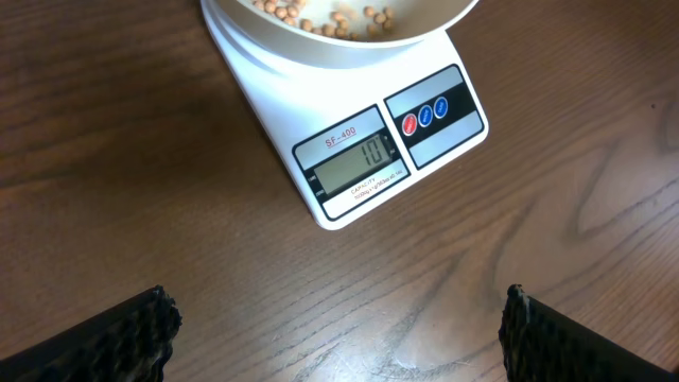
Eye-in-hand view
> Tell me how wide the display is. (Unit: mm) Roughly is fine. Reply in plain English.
Around 20 mm, I'd say.
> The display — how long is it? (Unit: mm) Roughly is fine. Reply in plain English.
About 51 mm, I think.
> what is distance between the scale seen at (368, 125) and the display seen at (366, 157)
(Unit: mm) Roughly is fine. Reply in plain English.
Close to 22 mm.
